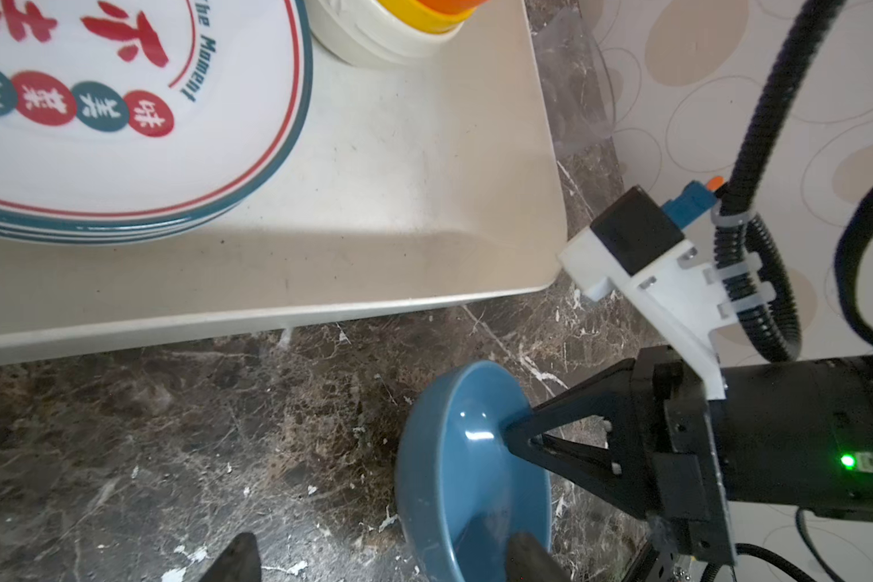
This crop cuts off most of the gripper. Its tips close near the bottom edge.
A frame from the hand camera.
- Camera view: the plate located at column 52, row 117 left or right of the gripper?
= left
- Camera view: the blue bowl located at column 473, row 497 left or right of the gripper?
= right
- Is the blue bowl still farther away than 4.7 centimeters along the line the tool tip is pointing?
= yes
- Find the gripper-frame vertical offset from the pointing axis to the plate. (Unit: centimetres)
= 9.1 up
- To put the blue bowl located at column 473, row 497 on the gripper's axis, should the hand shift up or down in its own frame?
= down
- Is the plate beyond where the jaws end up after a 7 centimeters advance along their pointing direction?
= yes
